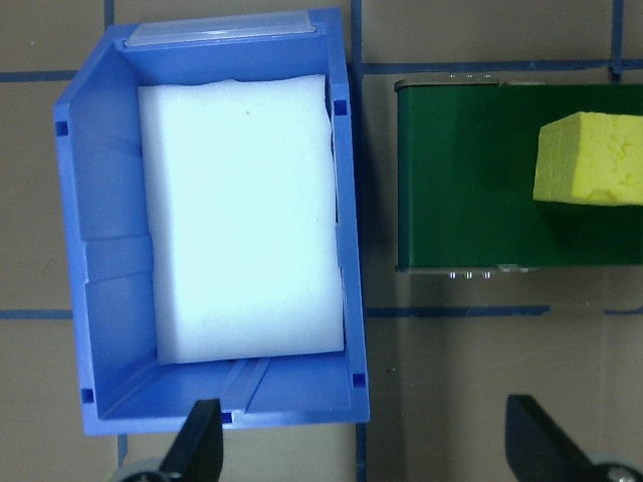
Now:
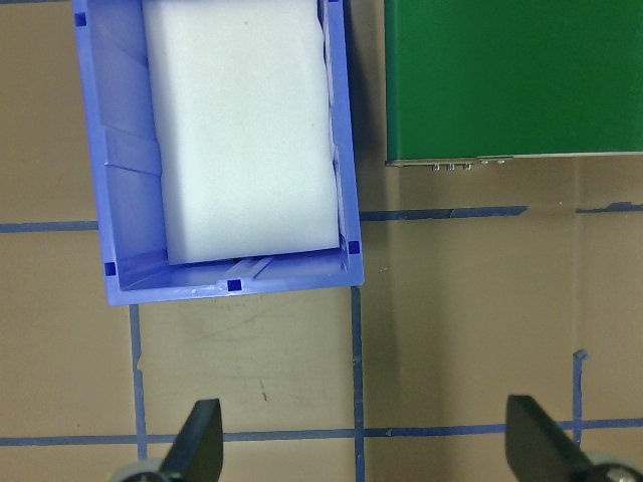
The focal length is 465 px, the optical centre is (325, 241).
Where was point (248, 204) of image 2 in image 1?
[245, 303]
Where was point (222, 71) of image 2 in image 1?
[221, 162]
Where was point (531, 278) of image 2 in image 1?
[555, 384]
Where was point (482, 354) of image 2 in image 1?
[500, 466]
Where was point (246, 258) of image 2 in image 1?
[242, 360]
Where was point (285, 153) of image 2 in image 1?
[286, 249]
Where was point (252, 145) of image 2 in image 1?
[251, 240]
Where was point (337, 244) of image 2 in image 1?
[340, 347]
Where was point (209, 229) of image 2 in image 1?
[203, 329]
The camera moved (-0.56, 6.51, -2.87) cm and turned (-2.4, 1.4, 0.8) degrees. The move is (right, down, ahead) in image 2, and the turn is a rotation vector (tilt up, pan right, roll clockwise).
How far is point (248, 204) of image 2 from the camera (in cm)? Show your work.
In image 1: (245, 303)
Lens distortion: small
Without the rotation = (245, 303) rotated by (2.4, -1.4, -0.8) degrees = (234, 285)
Disparity in y = 285 - 204 = 81 px
Pixels from centre = 285 - 241 = 44 px
Depth = (focal length * move down - pixels from centre * move ahead) / disparity = (465 * 6.51 - 44 * (-2.87)) / 81 = (3027.15 - (-126.28)) / 81 = 3153.43 / 81 = 38.9 cm
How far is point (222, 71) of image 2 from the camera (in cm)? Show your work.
In image 1: (221, 162)
Lens distortion: small
Without the rotation = (221, 162) rotated by (2.4, -1.4, -0.8) degrees = (207, 143)
Disparity in y = 143 - 71 = 72 px
Pixels from centre = 143 - 241 = -98 px
Depth = (focal length * move down - pixels from centre * move ahead) / disparity = (465 * 6.51 - (-98) * (-2.87)) / 72 = (3027.15 - 281.26) / 72 = 2745.89 / 72 = 38.1 cm
